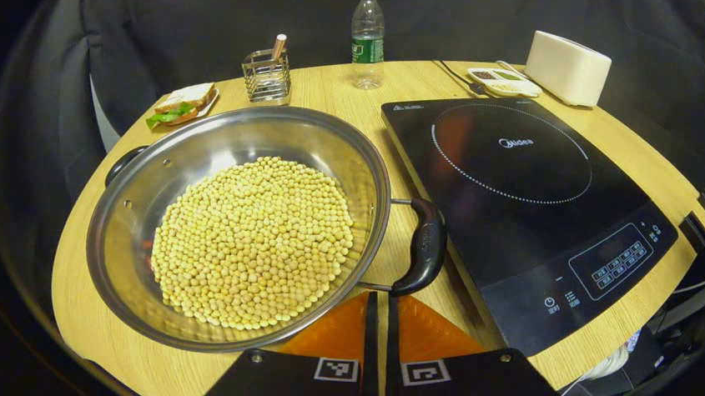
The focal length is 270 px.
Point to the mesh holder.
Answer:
(267, 77)

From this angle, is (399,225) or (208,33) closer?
(399,225)

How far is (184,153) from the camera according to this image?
0.268 metres

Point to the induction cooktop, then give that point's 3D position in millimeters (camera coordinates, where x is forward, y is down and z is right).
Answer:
[529, 213], at (183, 18, 143)

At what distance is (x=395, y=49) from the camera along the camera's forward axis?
66.6 cm

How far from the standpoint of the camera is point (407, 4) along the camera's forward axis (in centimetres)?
53.9

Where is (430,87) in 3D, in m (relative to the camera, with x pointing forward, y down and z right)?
(0.492, -0.260, 0.160)

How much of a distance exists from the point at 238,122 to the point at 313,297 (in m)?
0.234

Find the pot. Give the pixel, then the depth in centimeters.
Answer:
(238,226), 23.2 centimeters

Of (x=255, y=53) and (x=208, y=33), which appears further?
(x=208, y=33)

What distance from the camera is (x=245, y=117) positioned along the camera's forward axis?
0.284 m

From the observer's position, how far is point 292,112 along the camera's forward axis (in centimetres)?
27.7

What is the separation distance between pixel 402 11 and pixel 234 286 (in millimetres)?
792

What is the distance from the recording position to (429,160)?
0.240 meters

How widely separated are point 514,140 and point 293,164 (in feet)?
0.824

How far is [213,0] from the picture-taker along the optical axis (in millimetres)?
456

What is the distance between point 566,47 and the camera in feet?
1.086

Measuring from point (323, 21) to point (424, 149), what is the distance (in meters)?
0.606

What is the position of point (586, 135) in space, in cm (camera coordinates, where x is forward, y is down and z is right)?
(33.1, -11.5, 41.9)

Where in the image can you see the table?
(99, 330)

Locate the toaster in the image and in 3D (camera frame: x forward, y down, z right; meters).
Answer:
[566,69], at (0.358, -0.293, 0.444)

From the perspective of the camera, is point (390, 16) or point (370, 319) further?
point (390, 16)
